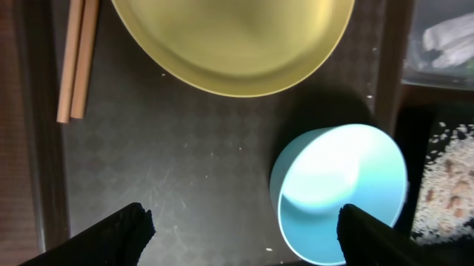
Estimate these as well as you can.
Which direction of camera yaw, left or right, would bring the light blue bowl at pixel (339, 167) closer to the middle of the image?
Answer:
right
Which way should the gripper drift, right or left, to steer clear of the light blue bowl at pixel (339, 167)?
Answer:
left
